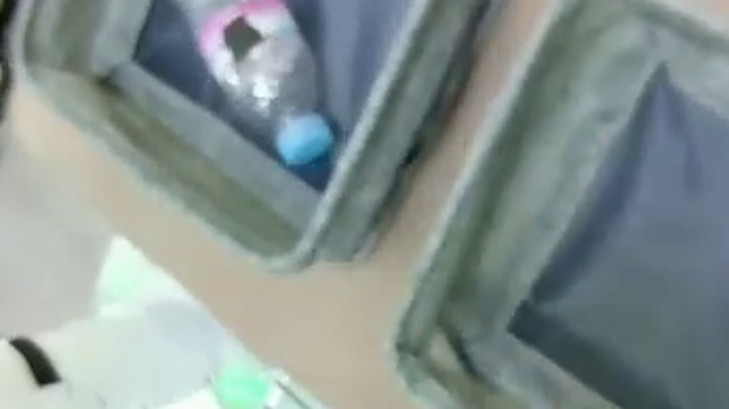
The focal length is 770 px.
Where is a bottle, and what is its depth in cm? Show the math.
Location: (258, 57)
Opposite edges: (207, 66), (294, 20)
Span in pixels = √((294 - 207)² + (66 - 20)²) = 98 px
Real span ≈ 6.0 cm
Distance from the camera = focal length · real span / span in pixels = 770 · 6.0 / 98 = 47.1 cm
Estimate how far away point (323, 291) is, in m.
0.49
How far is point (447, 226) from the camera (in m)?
0.35
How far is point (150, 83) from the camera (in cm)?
54.6
